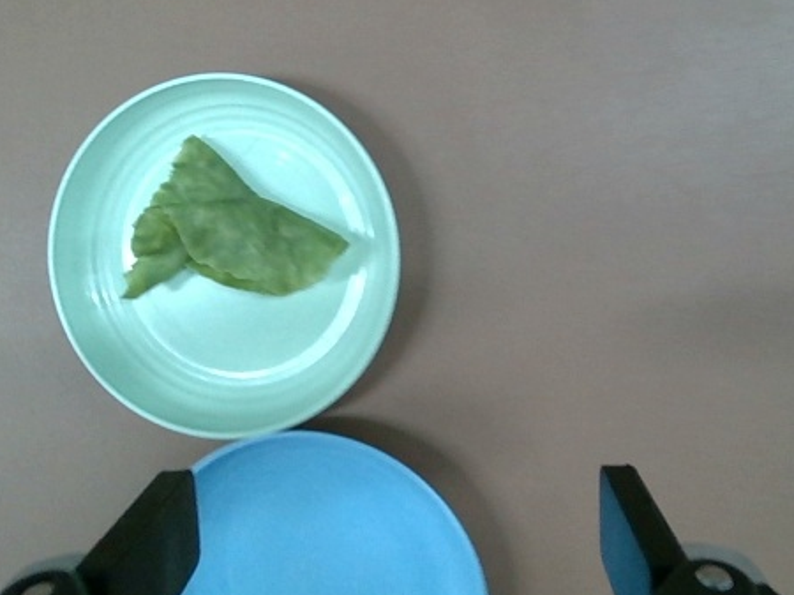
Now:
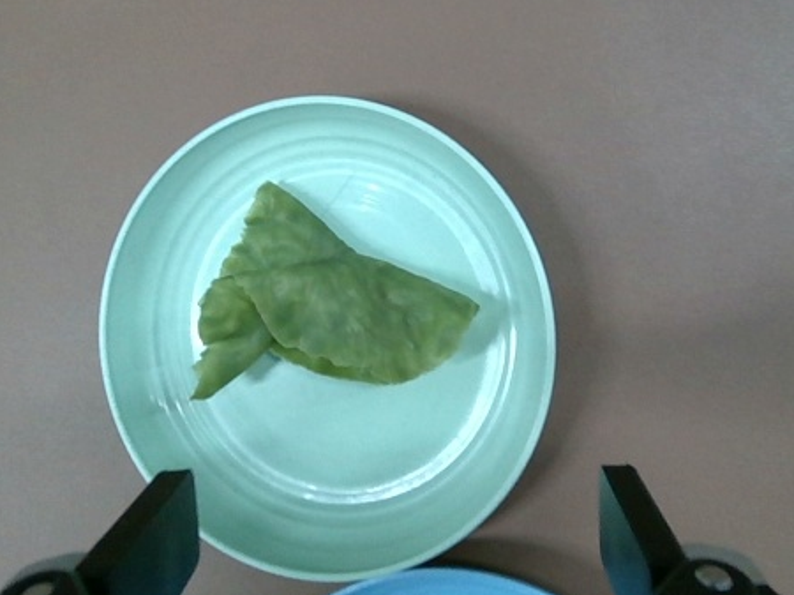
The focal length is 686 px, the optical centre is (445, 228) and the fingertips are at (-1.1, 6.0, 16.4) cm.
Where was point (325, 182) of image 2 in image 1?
[238, 139]
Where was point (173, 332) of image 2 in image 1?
[108, 248]
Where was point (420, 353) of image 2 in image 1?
[301, 274]
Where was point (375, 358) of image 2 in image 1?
[266, 274]
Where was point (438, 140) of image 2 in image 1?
[323, 116]
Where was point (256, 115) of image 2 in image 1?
[185, 84]
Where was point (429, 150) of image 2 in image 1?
[318, 123]
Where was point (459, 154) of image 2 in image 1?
[339, 128]
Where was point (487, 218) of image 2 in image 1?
[359, 177]
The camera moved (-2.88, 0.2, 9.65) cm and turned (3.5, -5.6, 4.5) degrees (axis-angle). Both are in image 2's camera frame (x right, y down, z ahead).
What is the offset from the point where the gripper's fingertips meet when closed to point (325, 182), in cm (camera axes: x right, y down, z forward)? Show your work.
In image 1: (238, 139)
Lens distortion: small, but the shift is too small to rely on once the turn is undone
Depth by eye ≈ 29.7 cm
Right of the camera = (x − centre x) × depth / focal length = (325 − 445) × 29.7 / 686 = -5.2 cm
Down from the camera = (y − centre y) × depth / focal length = (182 − 228) × 29.7 / 686 = -2.0 cm
From the fingertips = (right, down, depth) − fingertips = (-5.2, -2.0, 29.7) − (-1.1, 6.0, 16.4) = (-4.1, -8.0, 13.3) cm
Between the fingers? no
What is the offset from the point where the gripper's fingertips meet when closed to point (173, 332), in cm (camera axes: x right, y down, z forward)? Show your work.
In image 1: (108, 248)
Lens distortion: small
Corrected for the turn = (108, 248) rotated by (-3.5, 5.6, -4.5) degrees = (190, 311)
Disparity in y = 311 − 332 = -21 px
Pixels from centre = 311 − 228 = 83 px
Depth = (focal length × move down − pixels from centre × move ahead) / disparity = (686 × 0.2 − 83 × 9.65) / (-21) = (137.2 − 800.95) / (-21) = -663.75 / (-21) = 31.6 cm
Right of the camera = (x − centre x) × depth / focal length = (173 − 445) × 31.6 / 686 = -12.5 cm
Down from the camera = (y − centre y) × depth / focal length = (332 − 228) × 31.6 / 686 = 4.8 cm
From the fingertips = (right, down, depth) − fingertips = (-12.5, 4.8, 31.6) − (-1.1, 6.0, 16.4) = (-11.4, -1.2, 15.2) cm
Between the fingers? no
